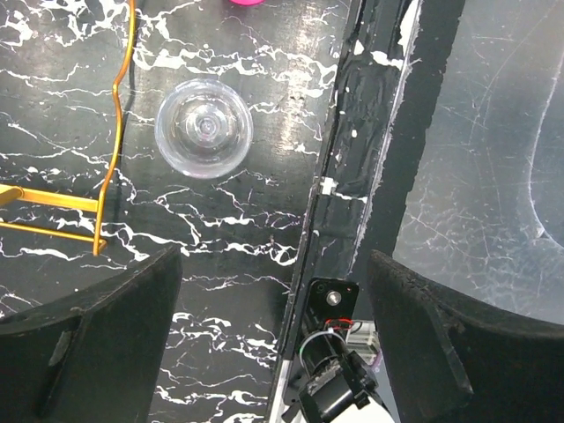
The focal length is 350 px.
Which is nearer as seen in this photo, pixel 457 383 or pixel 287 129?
pixel 457 383

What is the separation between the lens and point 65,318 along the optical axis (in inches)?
2.91

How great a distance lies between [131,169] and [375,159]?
0.935ft

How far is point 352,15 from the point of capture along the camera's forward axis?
1.234 feet

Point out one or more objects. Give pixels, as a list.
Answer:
- clear wine glass [204,128]

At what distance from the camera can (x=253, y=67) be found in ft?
1.218

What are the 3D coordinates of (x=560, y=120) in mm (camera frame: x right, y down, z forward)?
(384, -126, 460)

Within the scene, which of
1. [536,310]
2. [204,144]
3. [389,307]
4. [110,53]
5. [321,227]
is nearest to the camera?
[389,307]

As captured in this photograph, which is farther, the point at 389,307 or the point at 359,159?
the point at 359,159

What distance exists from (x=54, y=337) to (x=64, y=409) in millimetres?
19

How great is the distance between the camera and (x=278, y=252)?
43.2cm

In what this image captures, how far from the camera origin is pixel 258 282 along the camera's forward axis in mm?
438

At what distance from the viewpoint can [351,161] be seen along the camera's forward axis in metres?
0.421

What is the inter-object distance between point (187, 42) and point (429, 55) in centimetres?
27.6

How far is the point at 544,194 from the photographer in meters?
0.488

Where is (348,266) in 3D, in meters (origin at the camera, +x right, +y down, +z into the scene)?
(0.097, 0.070, 0.458)

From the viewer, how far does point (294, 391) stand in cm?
48.0

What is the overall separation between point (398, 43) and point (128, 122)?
1.031 ft
